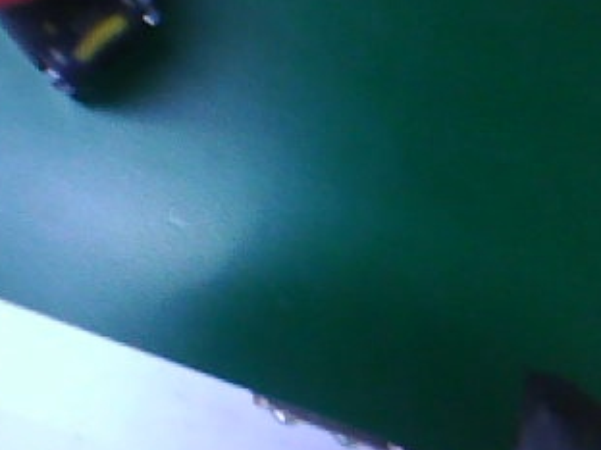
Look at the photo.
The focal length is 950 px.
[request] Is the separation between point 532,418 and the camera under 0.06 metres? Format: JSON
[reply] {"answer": false}
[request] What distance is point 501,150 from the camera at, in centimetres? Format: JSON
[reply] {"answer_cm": 23.3}
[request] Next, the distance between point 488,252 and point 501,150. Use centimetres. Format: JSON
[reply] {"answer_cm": 2.5}
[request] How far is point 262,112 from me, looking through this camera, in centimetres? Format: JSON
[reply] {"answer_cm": 23.0}
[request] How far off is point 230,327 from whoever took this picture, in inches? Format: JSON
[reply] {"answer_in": 8.9}
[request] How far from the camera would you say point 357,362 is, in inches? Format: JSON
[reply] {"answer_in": 9.0}
